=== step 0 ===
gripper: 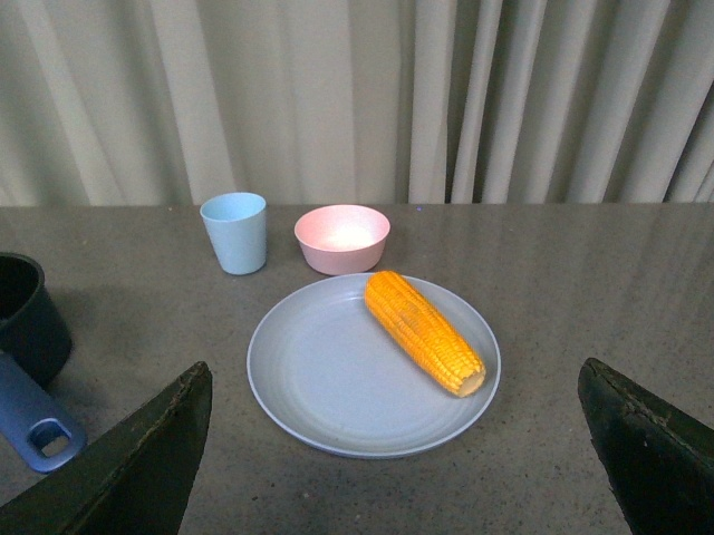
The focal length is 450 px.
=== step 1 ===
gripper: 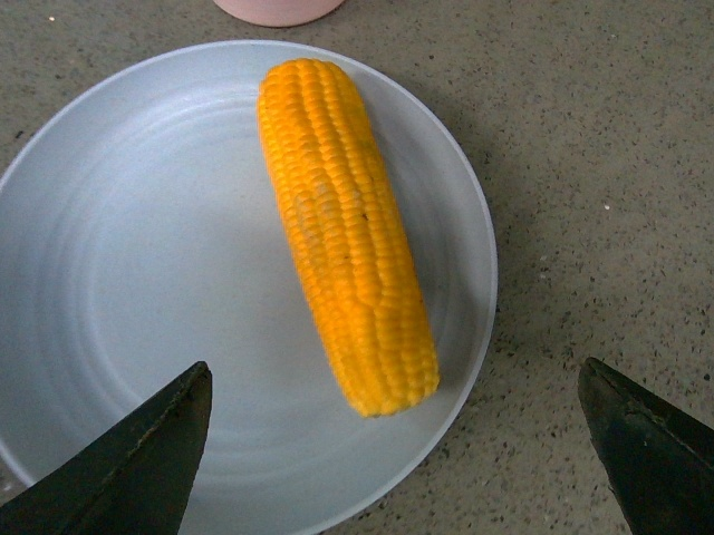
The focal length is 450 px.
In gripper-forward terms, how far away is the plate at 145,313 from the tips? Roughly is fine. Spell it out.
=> Ninety-one millimetres
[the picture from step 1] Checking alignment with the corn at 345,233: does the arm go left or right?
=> Left
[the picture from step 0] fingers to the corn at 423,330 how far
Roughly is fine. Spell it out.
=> Two hundred ninety-nine millimetres
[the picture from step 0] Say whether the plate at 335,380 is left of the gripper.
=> Yep
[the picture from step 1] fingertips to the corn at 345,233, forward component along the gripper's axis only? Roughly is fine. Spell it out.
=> Seventy-seven millimetres
